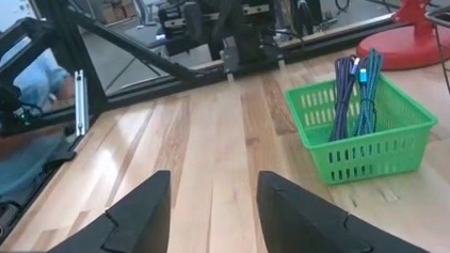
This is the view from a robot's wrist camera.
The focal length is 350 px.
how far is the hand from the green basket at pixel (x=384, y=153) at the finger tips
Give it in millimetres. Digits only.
267

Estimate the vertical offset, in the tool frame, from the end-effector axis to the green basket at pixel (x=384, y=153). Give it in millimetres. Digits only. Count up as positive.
-79

